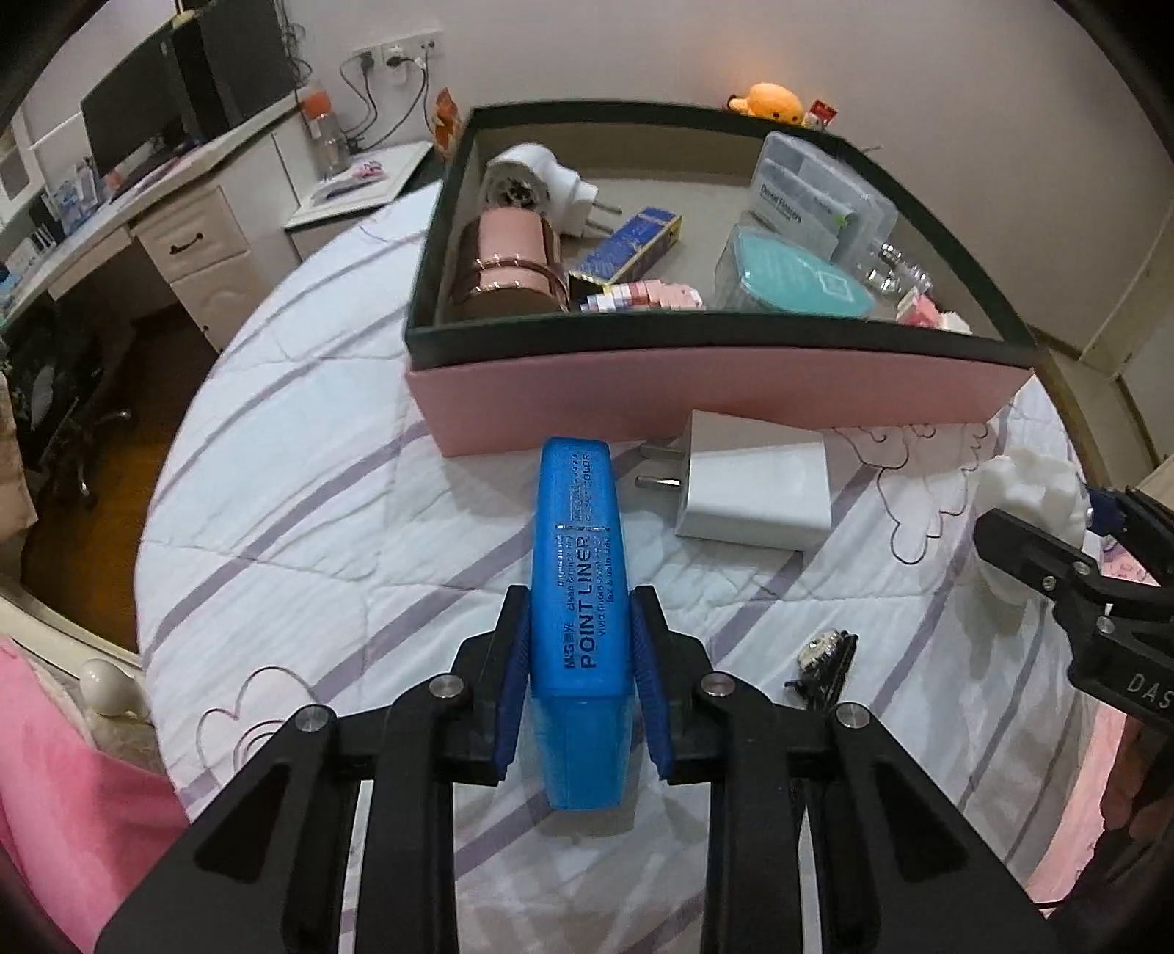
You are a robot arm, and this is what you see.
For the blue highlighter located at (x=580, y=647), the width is 2.3 centimeters.
